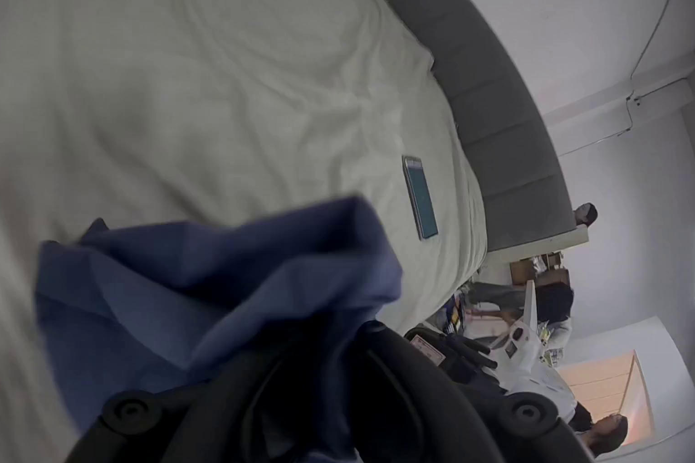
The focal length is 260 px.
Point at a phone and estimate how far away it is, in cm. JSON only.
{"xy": [420, 197], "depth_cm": 48.6}
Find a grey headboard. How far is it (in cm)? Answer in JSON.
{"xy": [501, 129], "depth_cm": 60.9}
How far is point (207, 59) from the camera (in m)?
0.238
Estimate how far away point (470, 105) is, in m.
0.667
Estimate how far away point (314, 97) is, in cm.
34.0
